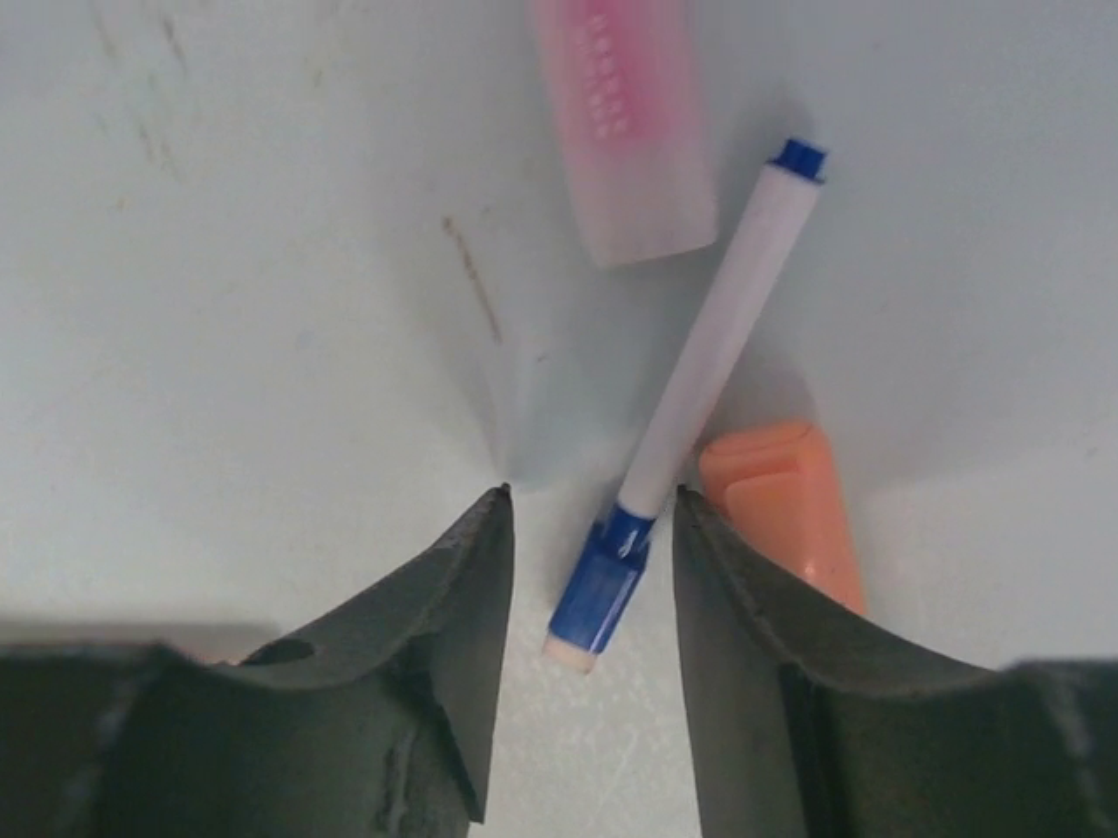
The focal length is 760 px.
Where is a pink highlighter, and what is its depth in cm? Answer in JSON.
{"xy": [612, 42], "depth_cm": 11.4}
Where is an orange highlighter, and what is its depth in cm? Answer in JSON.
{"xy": [771, 484], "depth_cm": 13.0}
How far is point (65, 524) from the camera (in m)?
0.186
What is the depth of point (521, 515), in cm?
16.0
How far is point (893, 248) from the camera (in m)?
0.127
